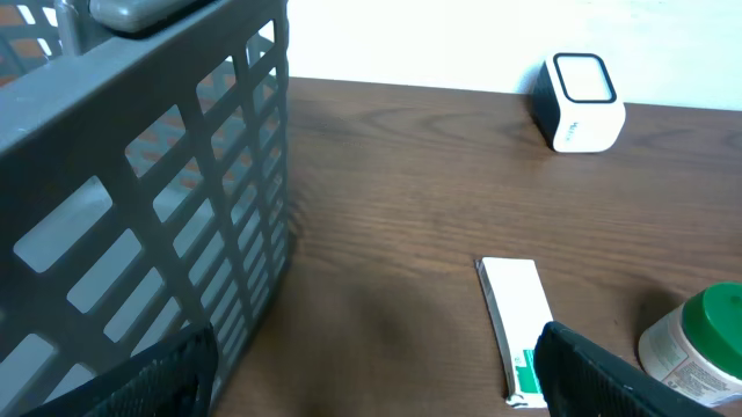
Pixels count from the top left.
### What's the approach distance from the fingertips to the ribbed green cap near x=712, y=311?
129 millimetres

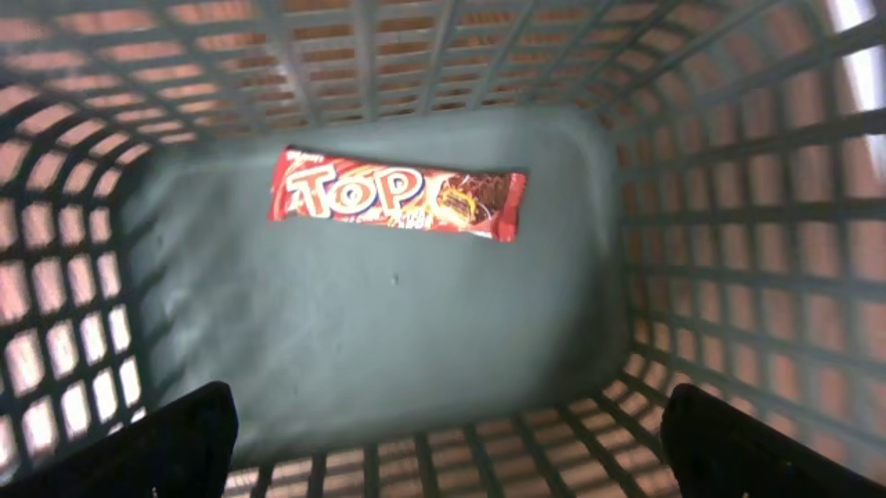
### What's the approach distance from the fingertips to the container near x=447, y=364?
193 millimetres

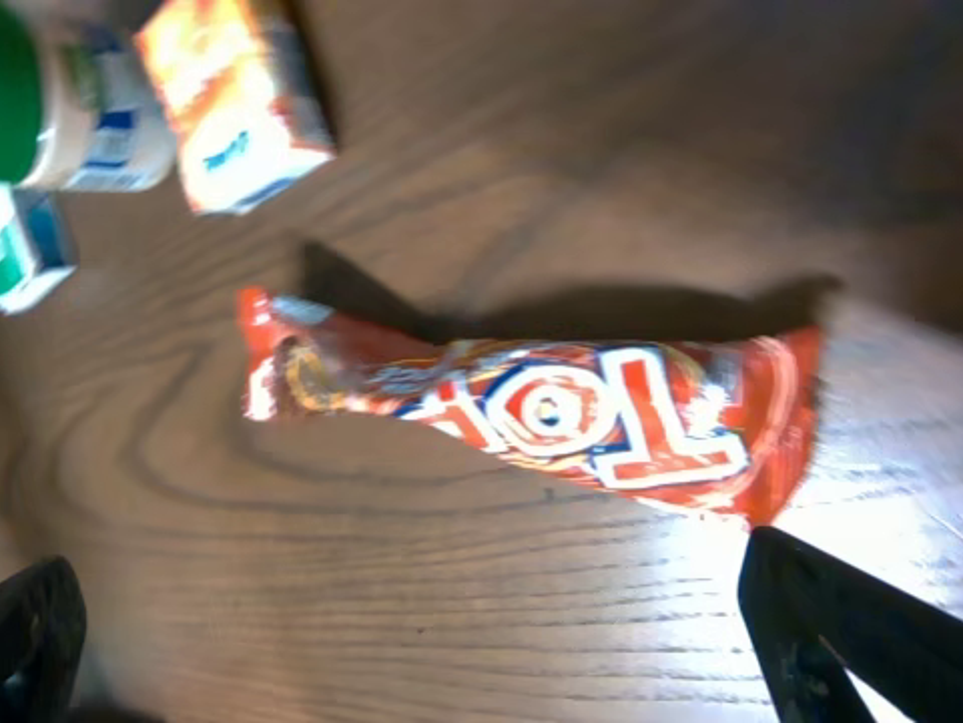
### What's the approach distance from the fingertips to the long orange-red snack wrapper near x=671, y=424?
55 millimetres

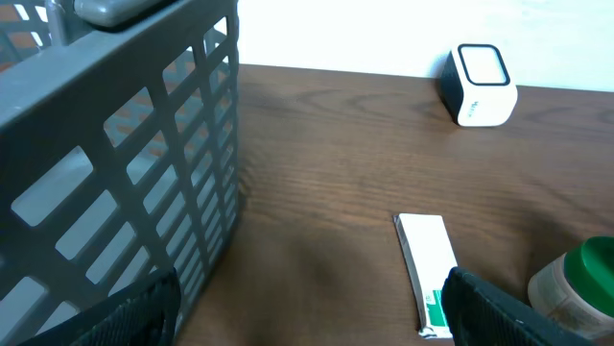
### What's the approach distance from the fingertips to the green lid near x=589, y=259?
128 millimetres

